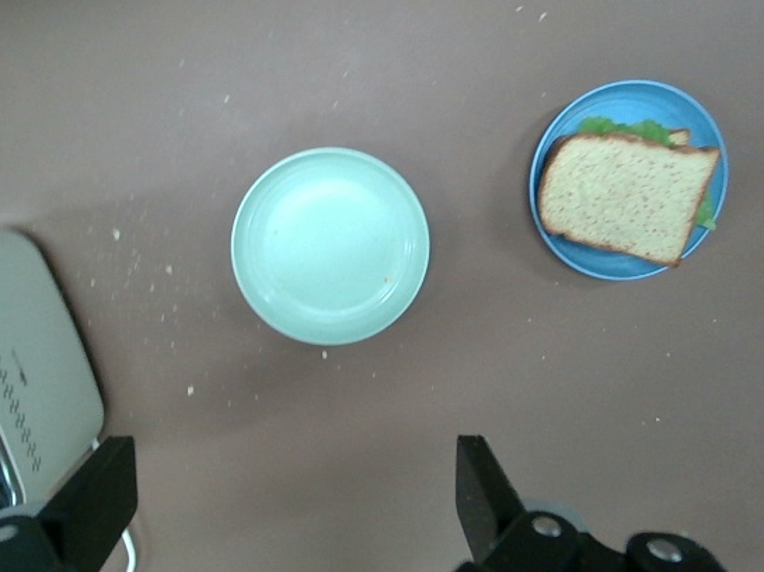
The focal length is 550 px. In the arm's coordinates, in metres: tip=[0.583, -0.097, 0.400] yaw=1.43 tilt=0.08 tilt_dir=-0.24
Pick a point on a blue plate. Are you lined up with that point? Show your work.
Blue plate: pixel (330, 234)
Where the gripper would land: (325, 236)
Error right in the picture: about 0.005 m
Error up in the picture: about 0.002 m
Picture right, in the arm's axes = (cos(yaw), sin(yaw)) = (cos(1.43), sin(1.43)) = (0.140, 0.990)
Picture up, in the arm's axes = (-sin(yaw), cos(yaw)) = (-0.990, 0.140)
Move = error right * picture right + error up * picture up = 0.005 * (0.140, 0.990) + 0.002 * (-0.990, 0.140) = (-0.001, 0.005) m
New position = tip + move = (0.583, -0.097) + (-0.001, 0.005) = (0.582, -0.092) m
Distance to move = sqrt((-0.001)^2 + 0.005^2) = 0.005 m
Lined up (within 0.02 m)? 0.005 < 0.02, so yes
